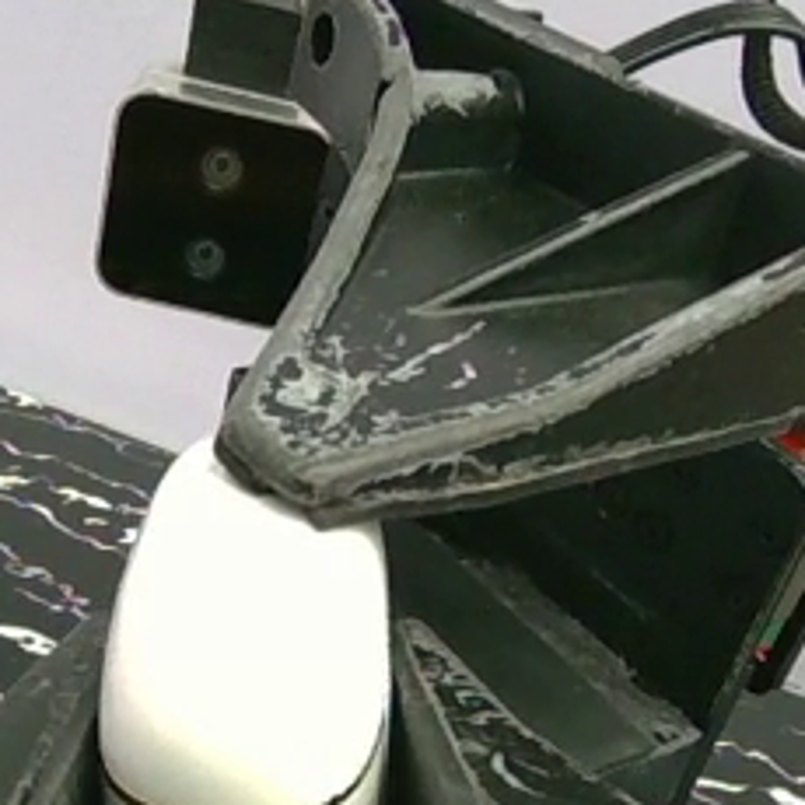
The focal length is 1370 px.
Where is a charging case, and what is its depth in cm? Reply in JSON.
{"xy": [239, 715], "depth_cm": 10.1}
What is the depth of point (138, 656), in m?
0.105
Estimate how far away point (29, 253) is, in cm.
86.0
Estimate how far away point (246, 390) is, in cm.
12.3
